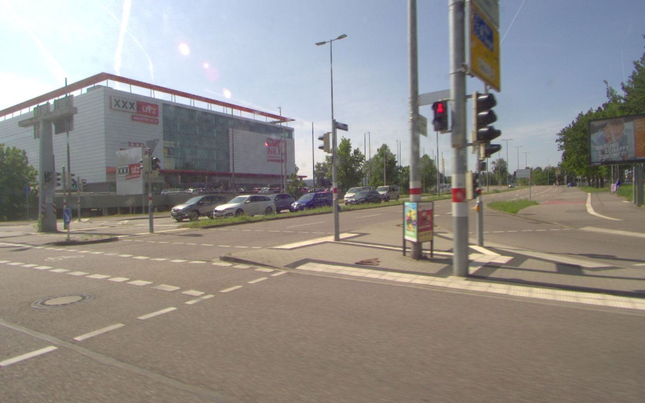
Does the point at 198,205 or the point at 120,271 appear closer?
the point at 120,271

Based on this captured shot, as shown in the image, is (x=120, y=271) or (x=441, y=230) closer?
(x=120, y=271)

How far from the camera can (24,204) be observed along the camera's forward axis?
134 ft

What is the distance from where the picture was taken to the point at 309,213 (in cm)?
2457

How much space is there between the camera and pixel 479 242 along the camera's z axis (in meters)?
11.9

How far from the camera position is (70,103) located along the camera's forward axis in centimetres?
1913

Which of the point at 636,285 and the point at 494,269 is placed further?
the point at 494,269

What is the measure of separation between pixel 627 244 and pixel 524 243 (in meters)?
2.95

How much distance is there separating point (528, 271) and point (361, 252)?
363 cm

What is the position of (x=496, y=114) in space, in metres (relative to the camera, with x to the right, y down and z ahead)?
(2.94, -1.42, 6.63)

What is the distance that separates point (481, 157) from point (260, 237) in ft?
24.4

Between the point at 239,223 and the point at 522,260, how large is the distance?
44.4ft

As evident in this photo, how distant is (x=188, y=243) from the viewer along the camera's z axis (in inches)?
478

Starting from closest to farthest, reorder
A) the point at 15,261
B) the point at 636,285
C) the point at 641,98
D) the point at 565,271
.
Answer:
the point at 636,285, the point at 565,271, the point at 15,261, the point at 641,98

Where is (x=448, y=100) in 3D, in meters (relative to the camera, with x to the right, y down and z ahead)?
(2.35, -1.81, 7.27)

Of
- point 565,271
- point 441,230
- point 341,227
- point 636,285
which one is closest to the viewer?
point 636,285

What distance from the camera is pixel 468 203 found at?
7072 millimetres

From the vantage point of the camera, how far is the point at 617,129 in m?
24.3

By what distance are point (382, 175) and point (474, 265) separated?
236 ft

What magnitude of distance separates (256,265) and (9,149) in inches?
1757

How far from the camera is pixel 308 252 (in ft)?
31.2

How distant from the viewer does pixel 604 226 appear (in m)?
16.3

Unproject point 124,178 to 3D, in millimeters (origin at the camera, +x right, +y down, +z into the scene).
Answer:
(-19565, -2149, 37022)
